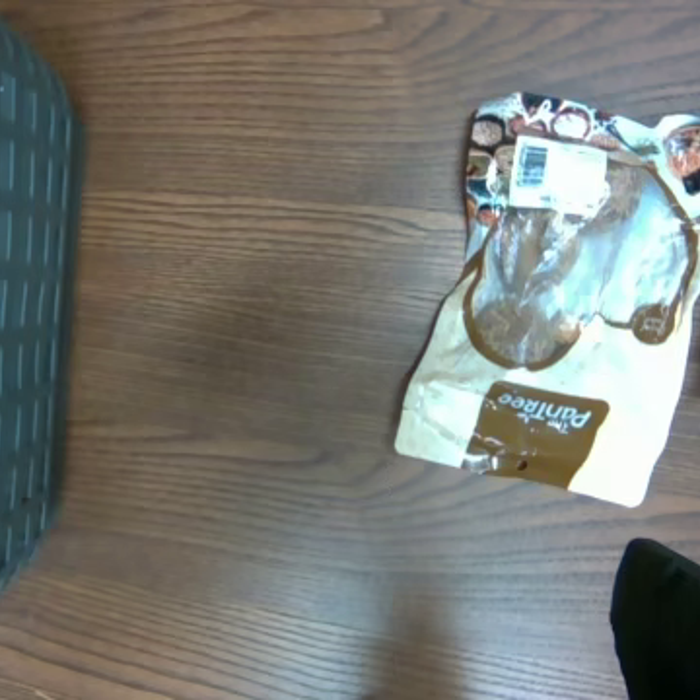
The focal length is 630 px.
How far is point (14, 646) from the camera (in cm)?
48.9
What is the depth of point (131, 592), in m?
0.46
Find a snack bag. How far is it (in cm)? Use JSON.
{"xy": [547, 382], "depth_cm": 37.0}
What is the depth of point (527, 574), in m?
0.40
